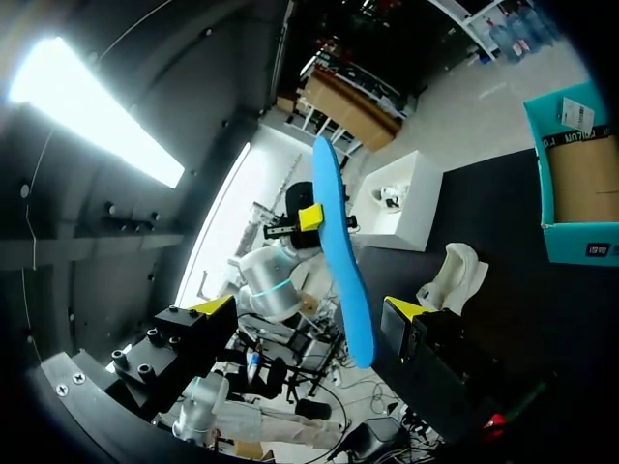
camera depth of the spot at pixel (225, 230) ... 4.6 meters
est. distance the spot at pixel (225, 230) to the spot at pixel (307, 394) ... 3.9 meters
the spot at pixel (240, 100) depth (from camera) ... 4.2 meters
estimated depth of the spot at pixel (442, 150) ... 1.7 meters
